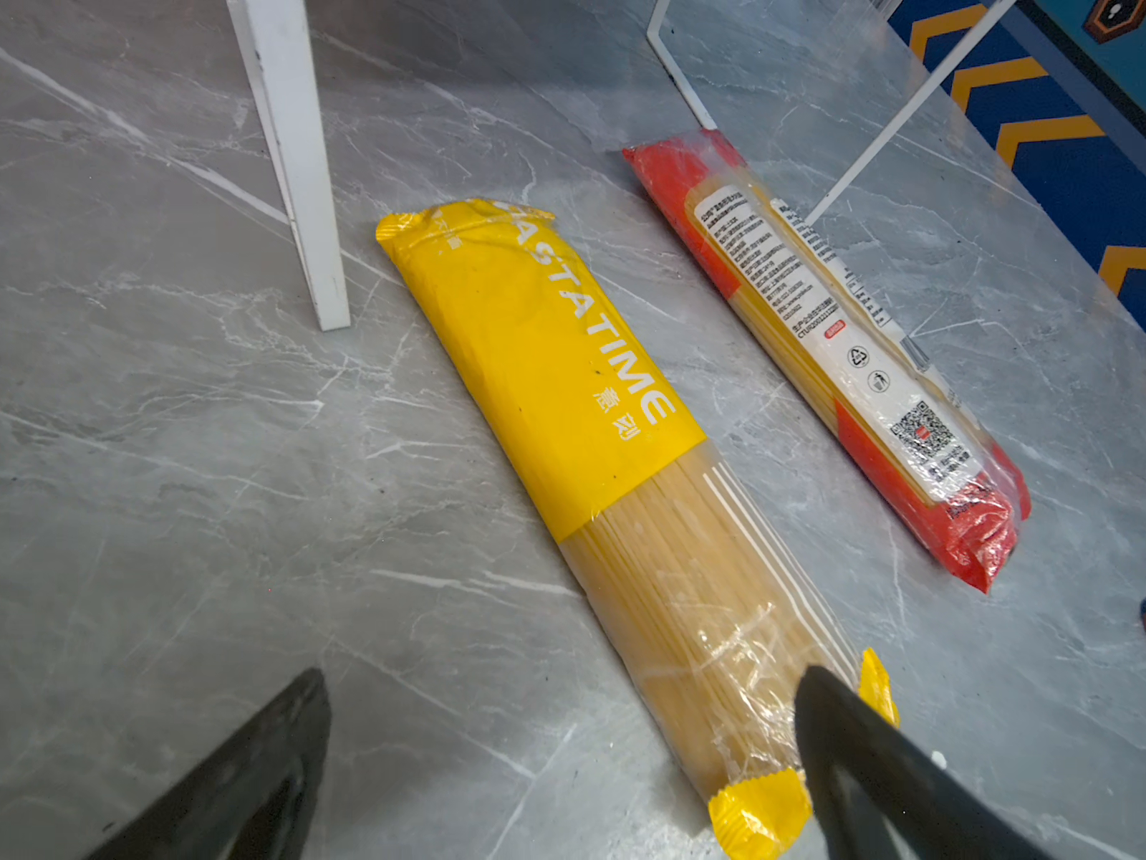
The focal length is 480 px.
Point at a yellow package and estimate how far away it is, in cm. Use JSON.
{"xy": [718, 622], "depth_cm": 17.3}
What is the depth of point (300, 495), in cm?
17.9
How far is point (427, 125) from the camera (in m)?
0.275
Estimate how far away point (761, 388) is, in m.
0.270
